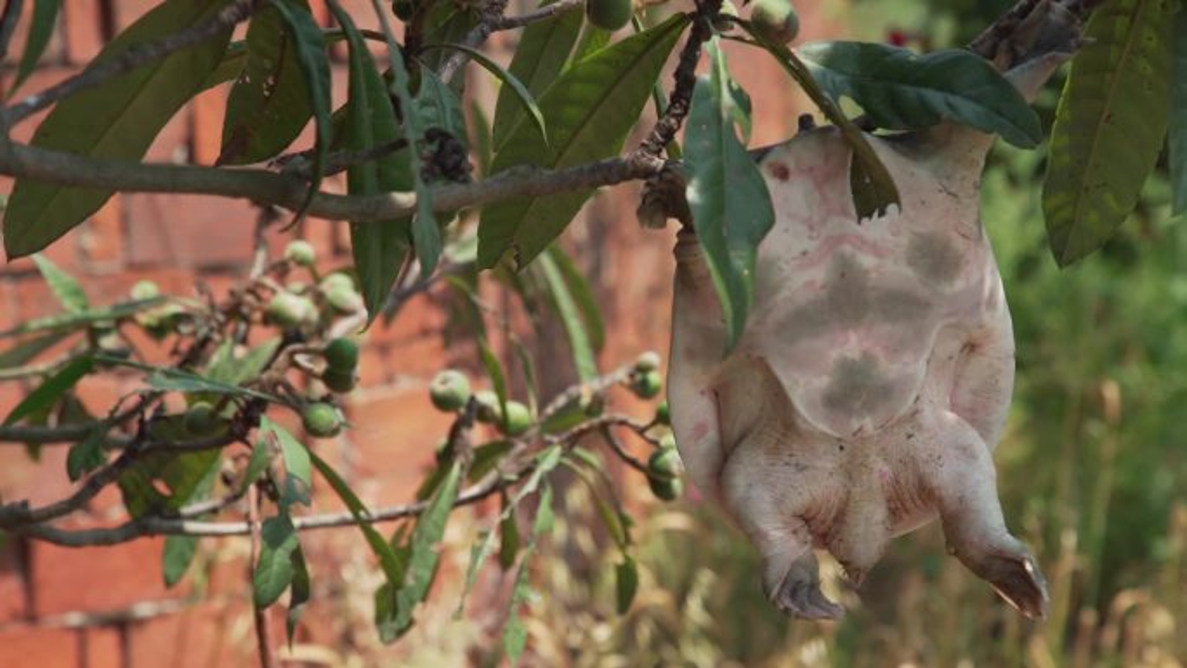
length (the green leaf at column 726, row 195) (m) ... 0.17
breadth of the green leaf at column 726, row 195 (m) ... 0.05
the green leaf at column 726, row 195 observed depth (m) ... 1.66
